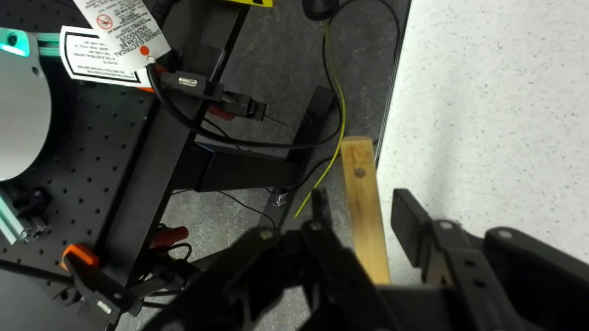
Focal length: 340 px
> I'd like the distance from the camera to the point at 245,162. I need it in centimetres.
I'd say 70.5 centimetres.
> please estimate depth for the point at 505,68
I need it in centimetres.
Its depth is about 27.0 centimetres.
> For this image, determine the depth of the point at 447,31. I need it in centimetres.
28.2 centimetres from the camera.
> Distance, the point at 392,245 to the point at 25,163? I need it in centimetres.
It's about 36.3 centimetres.
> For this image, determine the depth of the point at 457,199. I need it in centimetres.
It's about 27.4 centimetres away.
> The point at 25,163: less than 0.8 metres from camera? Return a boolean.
true
